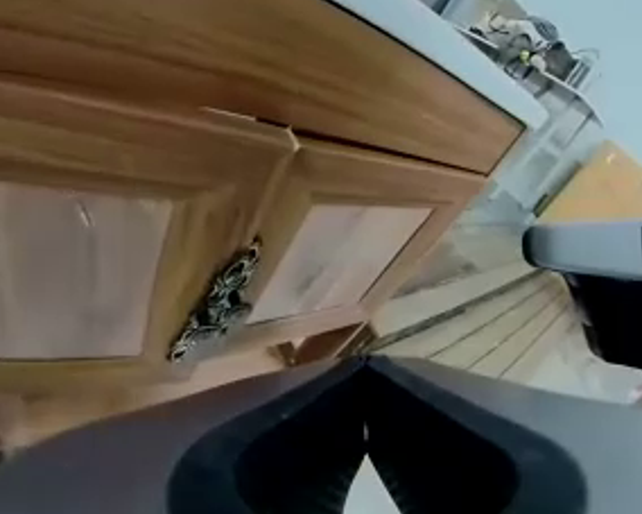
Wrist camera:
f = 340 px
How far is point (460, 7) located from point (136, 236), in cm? roughly 358.2 centimetres
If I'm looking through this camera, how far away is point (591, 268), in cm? It's 14.7 centimetres away.
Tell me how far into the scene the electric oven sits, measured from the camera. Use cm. The camera can't see the electric oven from here.
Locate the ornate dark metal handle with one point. (224, 293)
